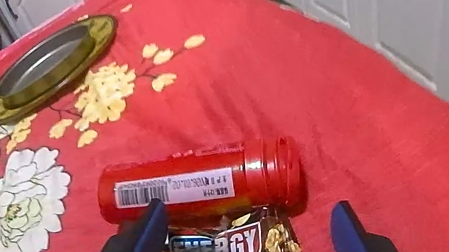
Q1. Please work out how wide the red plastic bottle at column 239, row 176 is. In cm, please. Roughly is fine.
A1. ~3 cm

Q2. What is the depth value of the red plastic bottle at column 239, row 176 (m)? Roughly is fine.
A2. ~0.13 m

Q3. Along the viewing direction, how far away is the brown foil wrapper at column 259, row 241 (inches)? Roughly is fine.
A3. ~5 in

